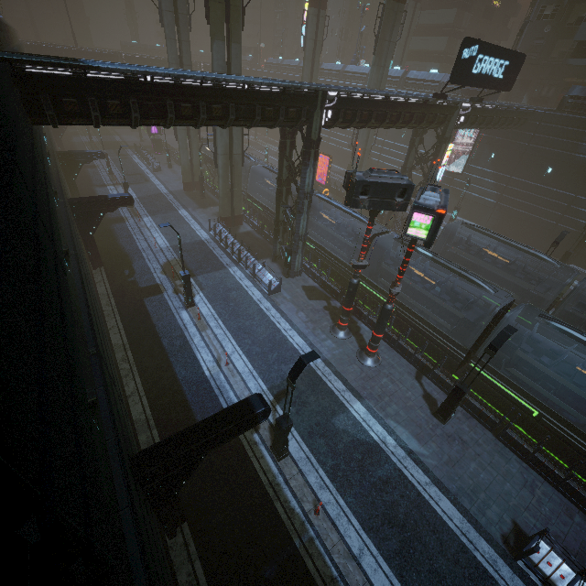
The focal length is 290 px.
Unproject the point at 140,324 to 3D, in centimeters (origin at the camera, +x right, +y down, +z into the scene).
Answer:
(-889, 184, 1709)

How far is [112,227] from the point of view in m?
26.0

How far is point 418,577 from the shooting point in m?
9.53

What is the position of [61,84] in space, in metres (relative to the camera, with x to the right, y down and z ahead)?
(-7.61, -6.86, 9.65)

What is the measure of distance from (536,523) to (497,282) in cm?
1399

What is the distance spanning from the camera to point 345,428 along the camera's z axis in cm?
1329

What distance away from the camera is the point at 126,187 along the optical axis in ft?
93.0

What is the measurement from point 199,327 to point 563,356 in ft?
58.4

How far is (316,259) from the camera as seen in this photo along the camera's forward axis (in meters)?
24.0

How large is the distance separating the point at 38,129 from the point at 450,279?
1041 inches

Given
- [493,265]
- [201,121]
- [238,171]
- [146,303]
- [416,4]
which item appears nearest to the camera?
[201,121]

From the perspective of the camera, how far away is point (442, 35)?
145 feet

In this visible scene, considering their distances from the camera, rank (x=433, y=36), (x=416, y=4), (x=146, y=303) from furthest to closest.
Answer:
(x=433, y=36), (x=416, y=4), (x=146, y=303)

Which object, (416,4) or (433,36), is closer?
(416,4)

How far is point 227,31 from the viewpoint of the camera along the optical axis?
19797mm

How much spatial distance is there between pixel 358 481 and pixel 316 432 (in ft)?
8.01

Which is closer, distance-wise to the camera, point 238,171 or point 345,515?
point 345,515

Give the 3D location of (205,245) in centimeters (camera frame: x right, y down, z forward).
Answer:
(-747, -403, 2505)

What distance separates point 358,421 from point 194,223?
22937mm

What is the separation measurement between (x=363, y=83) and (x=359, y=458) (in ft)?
163

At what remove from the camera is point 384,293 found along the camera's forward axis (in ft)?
61.9

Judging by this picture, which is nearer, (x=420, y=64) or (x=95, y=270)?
(x=95, y=270)

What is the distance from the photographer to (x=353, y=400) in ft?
47.6
